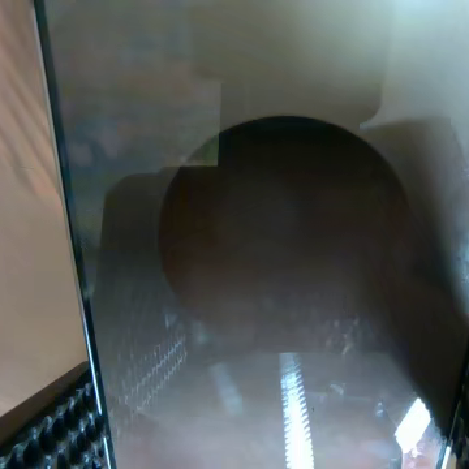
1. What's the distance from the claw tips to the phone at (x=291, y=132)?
5.6 cm
